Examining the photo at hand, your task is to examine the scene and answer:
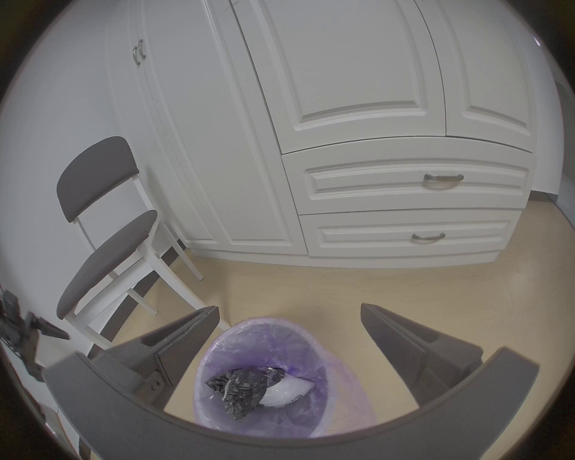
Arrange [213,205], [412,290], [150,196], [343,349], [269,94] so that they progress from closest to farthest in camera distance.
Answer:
1. [269,94]
2. [343,349]
3. [412,290]
4. [213,205]
5. [150,196]

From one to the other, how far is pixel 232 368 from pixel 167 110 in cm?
73.5

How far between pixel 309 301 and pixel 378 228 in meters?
0.331

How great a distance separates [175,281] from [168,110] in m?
0.545

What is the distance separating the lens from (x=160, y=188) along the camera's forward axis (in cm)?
61.9

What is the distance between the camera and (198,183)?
52.0 centimetres

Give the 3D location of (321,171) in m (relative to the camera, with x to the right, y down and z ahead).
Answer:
(0.087, -0.147, 0.366)

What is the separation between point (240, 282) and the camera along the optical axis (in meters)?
0.667

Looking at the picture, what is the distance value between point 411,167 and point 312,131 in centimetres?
24.4

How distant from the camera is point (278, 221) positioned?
51.7cm

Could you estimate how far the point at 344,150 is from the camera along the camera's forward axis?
31.4 centimetres

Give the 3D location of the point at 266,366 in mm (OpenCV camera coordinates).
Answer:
(-41, 271, 247)

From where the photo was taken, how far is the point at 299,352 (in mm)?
212

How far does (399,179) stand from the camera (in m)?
0.307

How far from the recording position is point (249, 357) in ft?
0.791

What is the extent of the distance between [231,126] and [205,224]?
461 mm

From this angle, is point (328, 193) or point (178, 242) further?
point (178, 242)

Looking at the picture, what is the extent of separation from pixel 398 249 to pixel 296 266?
1.308 ft

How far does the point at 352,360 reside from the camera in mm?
320

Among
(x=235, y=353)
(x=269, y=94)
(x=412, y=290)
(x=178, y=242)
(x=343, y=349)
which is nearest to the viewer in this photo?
(x=235, y=353)

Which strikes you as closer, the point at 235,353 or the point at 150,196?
the point at 235,353

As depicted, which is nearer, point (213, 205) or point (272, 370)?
point (272, 370)

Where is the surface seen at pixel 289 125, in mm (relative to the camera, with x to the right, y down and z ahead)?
(6, -244, 321)
